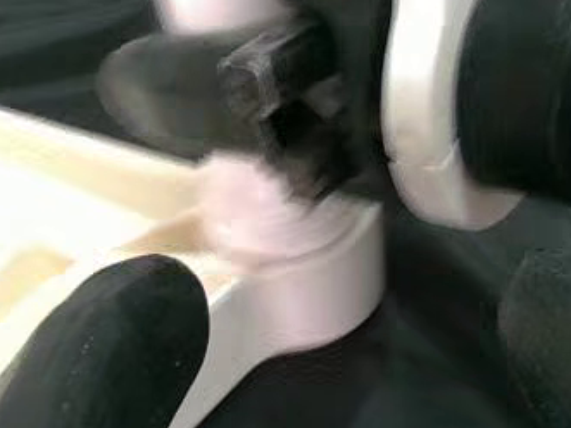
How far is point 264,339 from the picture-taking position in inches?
8.07

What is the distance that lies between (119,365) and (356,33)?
0.271 feet

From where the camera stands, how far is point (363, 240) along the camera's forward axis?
19.9 cm

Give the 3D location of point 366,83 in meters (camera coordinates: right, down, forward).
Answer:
(0.015, -0.024, 0.135)

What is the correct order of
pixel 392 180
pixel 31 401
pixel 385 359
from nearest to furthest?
pixel 31 401, pixel 392 180, pixel 385 359

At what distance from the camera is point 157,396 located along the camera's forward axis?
0.08 m

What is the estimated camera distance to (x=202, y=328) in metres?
0.10

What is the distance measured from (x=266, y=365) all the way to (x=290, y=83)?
0.317 ft

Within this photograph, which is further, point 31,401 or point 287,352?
point 287,352

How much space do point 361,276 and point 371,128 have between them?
0.07 metres

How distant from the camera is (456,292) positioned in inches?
8.21

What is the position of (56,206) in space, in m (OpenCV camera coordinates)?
(-0.084, -0.003, 0.260)

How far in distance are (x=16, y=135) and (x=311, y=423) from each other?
0.573 ft

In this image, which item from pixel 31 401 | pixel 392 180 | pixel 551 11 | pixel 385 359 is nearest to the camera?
pixel 31 401

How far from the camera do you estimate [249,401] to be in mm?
194

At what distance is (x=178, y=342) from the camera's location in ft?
0.30

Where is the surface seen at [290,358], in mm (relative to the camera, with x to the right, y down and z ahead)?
(2, 42, 203)

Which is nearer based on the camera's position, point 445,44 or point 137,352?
point 137,352

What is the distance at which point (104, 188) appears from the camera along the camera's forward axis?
10.13 inches

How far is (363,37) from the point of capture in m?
0.13
